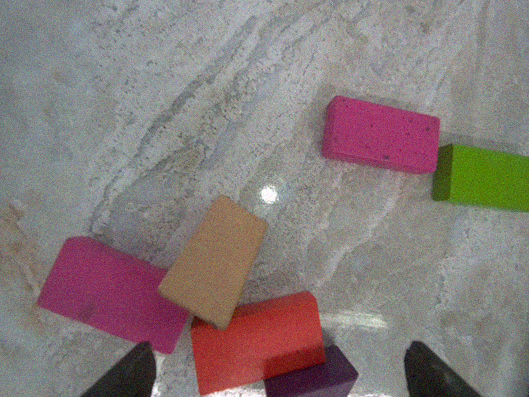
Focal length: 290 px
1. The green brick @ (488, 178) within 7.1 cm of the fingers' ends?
no
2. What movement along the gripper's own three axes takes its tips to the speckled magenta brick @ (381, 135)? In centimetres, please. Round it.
That's 5 cm right, 4 cm up and 8 cm forward.
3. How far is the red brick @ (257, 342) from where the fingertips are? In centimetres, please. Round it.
4 cm.
